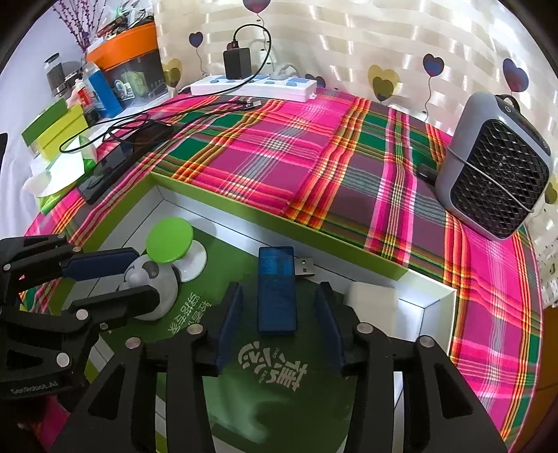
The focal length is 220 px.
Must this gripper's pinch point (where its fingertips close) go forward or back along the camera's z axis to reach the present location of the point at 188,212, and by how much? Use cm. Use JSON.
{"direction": "forward", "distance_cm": 3.8}

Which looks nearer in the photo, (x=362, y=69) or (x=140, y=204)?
(x=140, y=204)

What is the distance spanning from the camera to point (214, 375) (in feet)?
0.211

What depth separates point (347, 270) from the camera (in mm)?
125

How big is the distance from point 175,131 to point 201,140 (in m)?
0.066

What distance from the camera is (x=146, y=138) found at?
0.241 metres

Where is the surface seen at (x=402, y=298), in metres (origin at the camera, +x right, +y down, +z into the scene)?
(0.083, 0.043, 0.120)

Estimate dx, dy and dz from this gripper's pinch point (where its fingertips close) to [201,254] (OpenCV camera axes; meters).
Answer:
(-0.054, -0.022, 0.013)

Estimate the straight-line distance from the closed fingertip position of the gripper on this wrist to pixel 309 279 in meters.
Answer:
0.021

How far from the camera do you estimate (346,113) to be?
0.282 m

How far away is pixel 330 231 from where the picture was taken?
0.518 feet

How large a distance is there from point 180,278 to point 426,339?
14.4 cm

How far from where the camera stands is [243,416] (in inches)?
3.40

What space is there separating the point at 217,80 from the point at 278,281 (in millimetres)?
413

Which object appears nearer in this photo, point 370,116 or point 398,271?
point 398,271

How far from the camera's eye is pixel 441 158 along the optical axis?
0.227 metres

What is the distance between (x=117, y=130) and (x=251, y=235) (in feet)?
1.263

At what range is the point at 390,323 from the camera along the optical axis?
3.83 inches

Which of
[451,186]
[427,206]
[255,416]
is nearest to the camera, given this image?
[255,416]

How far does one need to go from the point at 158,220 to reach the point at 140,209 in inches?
0.77

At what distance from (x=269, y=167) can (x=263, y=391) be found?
0.603 ft

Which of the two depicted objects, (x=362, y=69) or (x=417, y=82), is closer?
(x=417, y=82)

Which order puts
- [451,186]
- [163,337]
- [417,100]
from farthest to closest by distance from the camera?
1. [417,100]
2. [451,186]
3. [163,337]

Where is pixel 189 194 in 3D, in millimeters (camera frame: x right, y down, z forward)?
(-65, -29, 148)

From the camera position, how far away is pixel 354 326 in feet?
0.254

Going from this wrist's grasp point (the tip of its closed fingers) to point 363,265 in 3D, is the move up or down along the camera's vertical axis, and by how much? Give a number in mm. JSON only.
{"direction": "up", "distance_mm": 18}

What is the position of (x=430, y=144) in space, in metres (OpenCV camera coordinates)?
(0.235, -0.138, 0.248)
